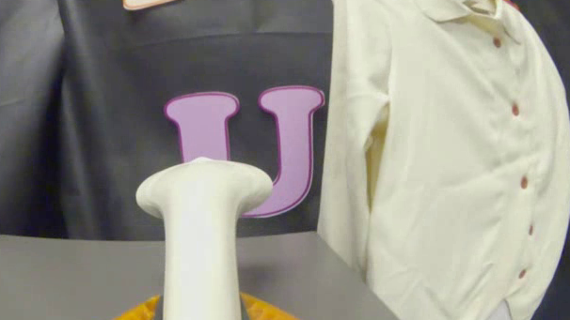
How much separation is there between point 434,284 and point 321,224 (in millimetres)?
164

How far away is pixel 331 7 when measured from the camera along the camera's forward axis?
60.2 centimetres

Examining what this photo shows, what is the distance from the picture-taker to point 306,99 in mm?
592

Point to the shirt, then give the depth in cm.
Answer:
(440, 150), 28.9 cm

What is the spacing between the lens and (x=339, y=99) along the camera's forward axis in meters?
0.32

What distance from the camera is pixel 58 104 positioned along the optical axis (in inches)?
18.61

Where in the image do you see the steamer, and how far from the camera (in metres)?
(200, 308), 0.105 metres

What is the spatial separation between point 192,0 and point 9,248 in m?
0.63

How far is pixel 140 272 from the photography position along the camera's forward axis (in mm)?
271

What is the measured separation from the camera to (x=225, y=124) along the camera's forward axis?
0.60 metres

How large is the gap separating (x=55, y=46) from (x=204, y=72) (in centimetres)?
32.0

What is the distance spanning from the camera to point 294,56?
1.944ft

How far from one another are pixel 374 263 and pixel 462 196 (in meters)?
0.13

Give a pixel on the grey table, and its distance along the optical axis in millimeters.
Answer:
(19,289), 187 millimeters

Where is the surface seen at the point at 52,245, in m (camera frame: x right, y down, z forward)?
(-0.310, 0.137, 0.316)

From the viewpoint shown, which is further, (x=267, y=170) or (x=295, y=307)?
(x=267, y=170)

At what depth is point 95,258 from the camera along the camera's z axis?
0.963ft

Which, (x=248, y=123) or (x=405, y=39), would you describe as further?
(x=248, y=123)

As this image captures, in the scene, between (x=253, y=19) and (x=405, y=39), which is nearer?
(x=405, y=39)

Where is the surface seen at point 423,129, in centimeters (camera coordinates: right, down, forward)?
(14.1, -3.5, 28.7)
